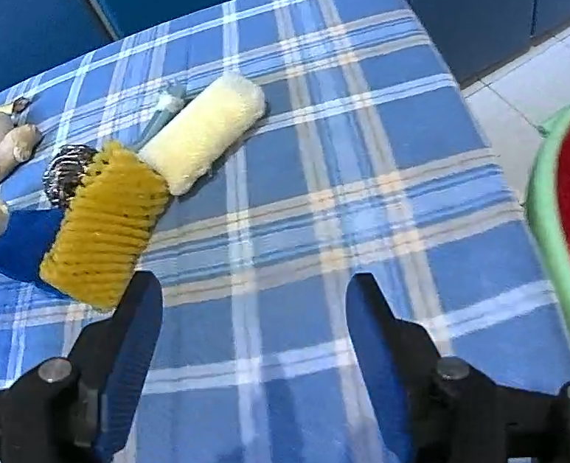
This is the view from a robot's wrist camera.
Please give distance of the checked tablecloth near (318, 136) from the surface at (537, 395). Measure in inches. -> About 8.5 in
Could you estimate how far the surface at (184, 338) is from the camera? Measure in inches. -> About 8.9 in
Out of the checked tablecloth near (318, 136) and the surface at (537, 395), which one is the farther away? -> The checked tablecloth near (318, 136)
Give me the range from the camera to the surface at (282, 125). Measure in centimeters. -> About 28.3 cm
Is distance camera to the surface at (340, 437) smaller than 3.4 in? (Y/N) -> N
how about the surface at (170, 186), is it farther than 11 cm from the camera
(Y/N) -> Y
